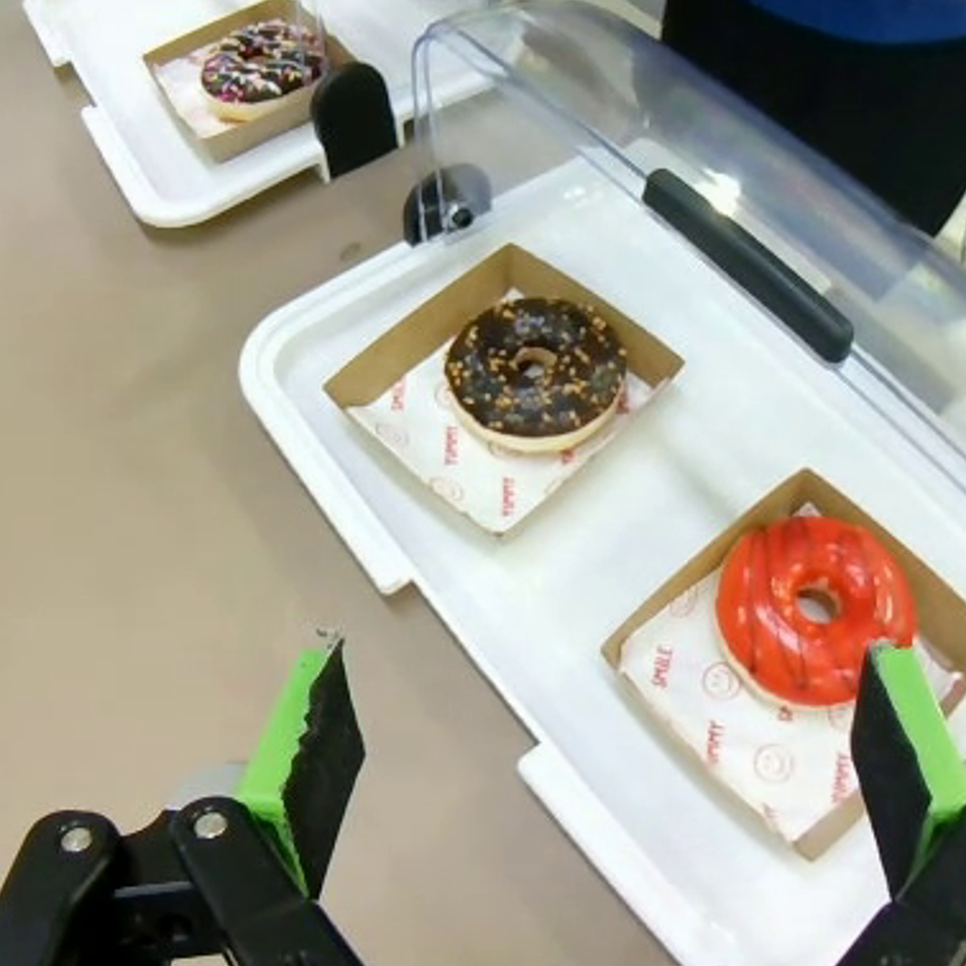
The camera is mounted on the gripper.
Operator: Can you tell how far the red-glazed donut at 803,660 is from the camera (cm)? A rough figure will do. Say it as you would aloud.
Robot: Thirty-nine centimetres
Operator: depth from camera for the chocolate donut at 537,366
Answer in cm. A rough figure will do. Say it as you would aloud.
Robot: Forty-eight centimetres
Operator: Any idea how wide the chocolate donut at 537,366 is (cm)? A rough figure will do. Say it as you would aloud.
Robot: Nine centimetres
